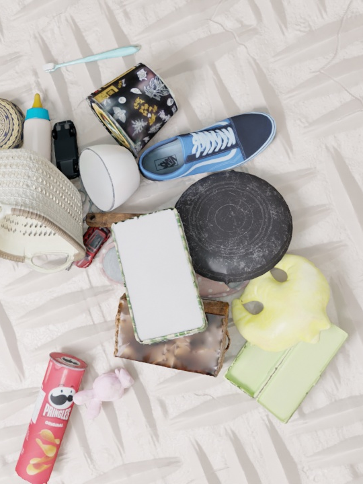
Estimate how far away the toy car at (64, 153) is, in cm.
111.9
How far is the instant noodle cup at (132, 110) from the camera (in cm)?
104.9
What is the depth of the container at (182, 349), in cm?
105.4
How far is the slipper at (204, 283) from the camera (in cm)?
107.7
